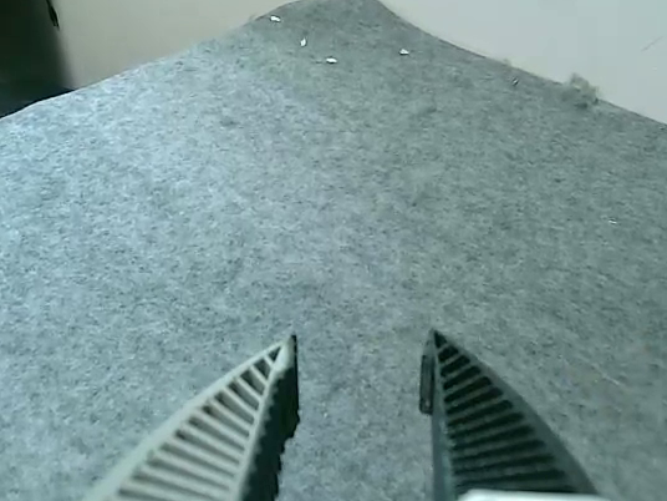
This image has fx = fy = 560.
Between the spot at pixel 576,187 and the spot at pixel 153,64, the lens is nearest to the spot at pixel 576,187.
The segment joining the spot at pixel 186,201 and the spot at pixel 510,354 has a length of 0.189 m.
Of the spot at pixel 86,376 and the spot at pixel 186,201, the one nearer the lens is the spot at pixel 86,376.
Of the spot at pixel 412,254 and the spot at pixel 510,354, the camera is closer to the spot at pixel 510,354.
